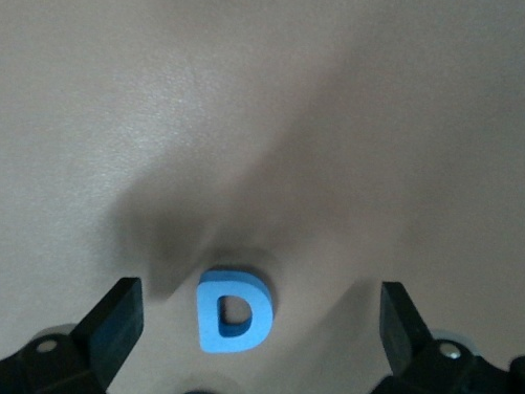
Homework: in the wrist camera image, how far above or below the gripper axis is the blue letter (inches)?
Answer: down 0.4 inches
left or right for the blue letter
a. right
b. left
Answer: b
